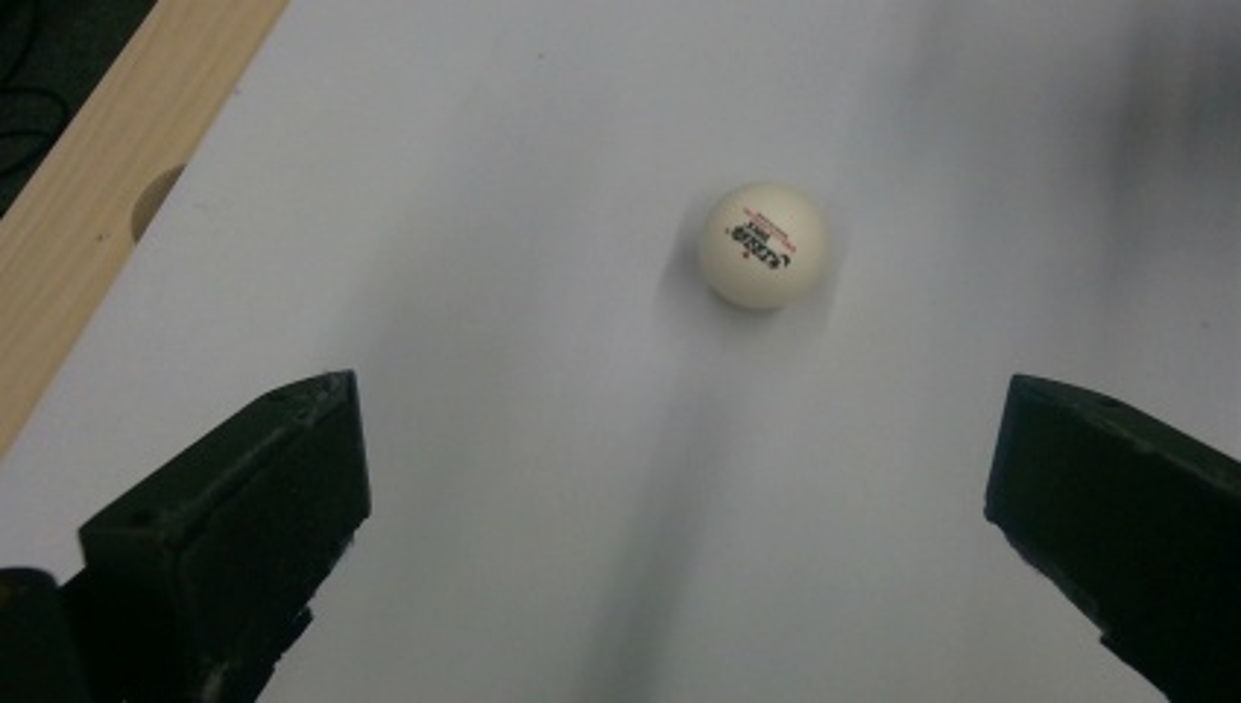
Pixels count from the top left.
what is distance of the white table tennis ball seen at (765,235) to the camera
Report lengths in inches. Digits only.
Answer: 7.4
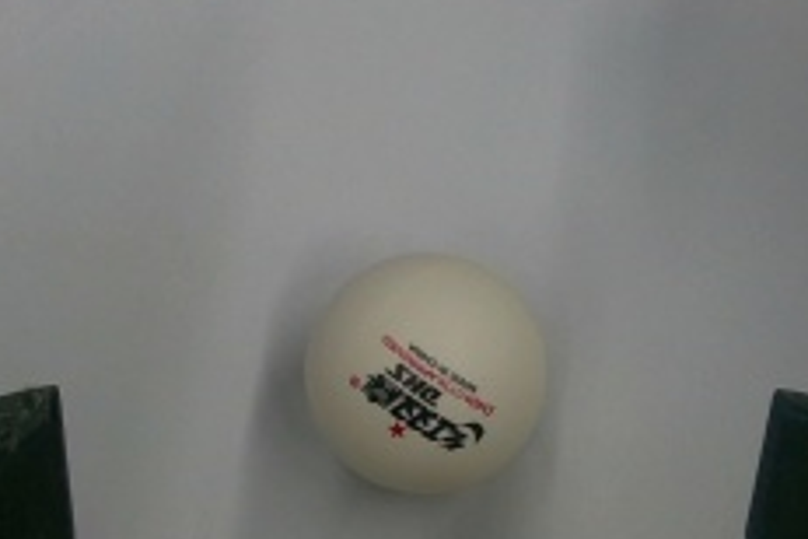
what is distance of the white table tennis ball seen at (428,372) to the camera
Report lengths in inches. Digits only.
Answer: 4.4
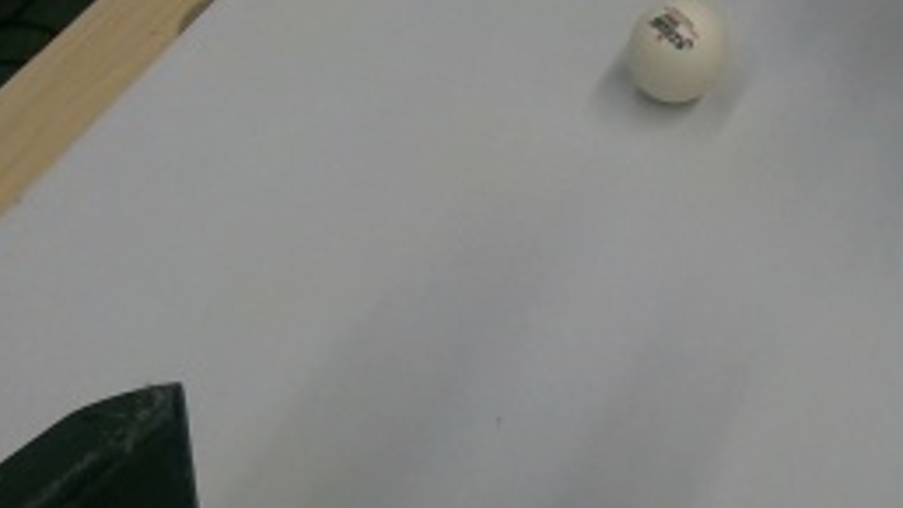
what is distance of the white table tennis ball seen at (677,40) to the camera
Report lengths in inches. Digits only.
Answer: 11.4
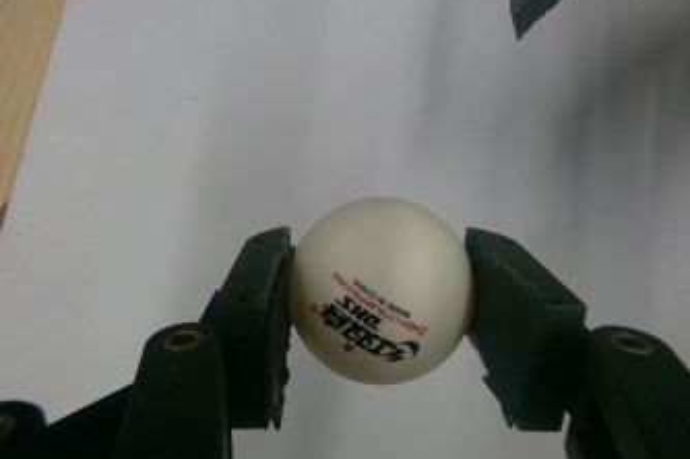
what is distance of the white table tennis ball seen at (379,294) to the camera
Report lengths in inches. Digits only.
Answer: 3.0
